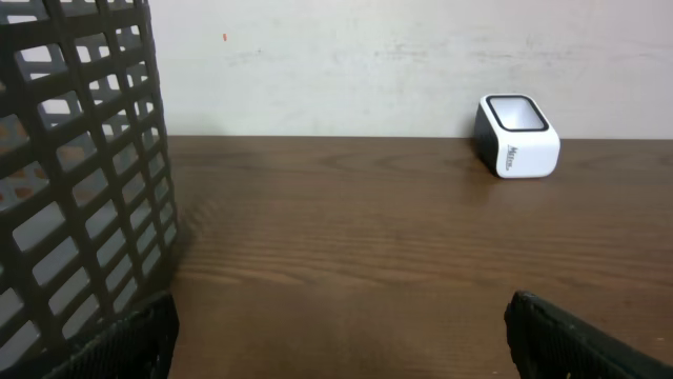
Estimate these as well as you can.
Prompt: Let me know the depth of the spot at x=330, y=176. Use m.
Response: 0.491 m.

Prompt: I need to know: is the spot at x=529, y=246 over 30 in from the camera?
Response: Nope.

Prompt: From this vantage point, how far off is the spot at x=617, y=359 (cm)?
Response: 6.0 cm.

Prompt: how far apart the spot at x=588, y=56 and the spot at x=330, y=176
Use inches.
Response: 17.2 in.

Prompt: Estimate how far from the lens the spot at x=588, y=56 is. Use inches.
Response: 20.4 in.

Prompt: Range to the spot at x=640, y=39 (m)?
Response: 0.507 m.

